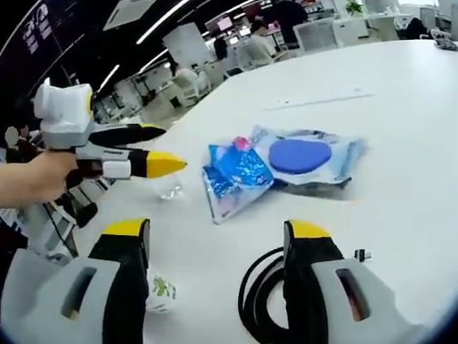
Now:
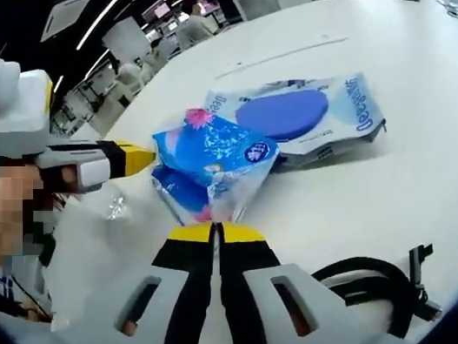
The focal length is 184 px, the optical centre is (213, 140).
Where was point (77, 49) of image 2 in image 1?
[137, 43]
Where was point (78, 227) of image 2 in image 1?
[125, 203]
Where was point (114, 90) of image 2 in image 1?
[167, 89]
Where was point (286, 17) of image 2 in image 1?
[333, 60]
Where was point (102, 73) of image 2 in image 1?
[158, 70]
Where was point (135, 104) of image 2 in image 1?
[189, 116]
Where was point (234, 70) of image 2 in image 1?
[278, 109]
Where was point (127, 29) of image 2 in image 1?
[188, 34]
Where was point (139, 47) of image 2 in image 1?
[198, 53]
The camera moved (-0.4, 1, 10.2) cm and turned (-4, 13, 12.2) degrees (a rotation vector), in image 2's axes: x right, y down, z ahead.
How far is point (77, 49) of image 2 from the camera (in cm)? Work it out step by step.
In image 1: (137, 43)
Lens distortion: too large to triangulate
Depth ~ 371.3 cm
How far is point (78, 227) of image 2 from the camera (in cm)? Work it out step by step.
In image 1: (125, 203)
Lens distortion: too large to triangulate
Depth ~ 26.7 cm
